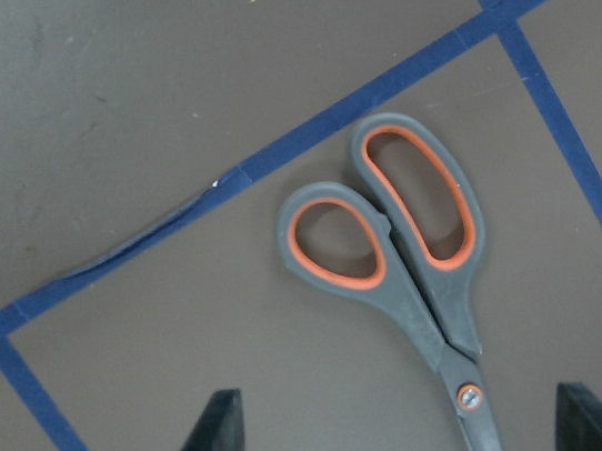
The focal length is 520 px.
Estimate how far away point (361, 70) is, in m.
0.206
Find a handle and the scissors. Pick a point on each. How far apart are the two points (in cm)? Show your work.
Handle: pixel (442, 278), depth ≈ 20.7 cm
Scissors: pixel (423, 292), depth ≈ 21.1 cm
Gap in the image plane ≈ 1.0 cm
Depth gap = 21.1 - 20.7 = 0.4 cm
Total distance = sqrt(gap in the image plane^2 + depth gap^2) = sqrt(1.0^2 + 0.4^2) = 1.1 cm
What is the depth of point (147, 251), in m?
0.206
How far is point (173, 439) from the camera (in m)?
0.214
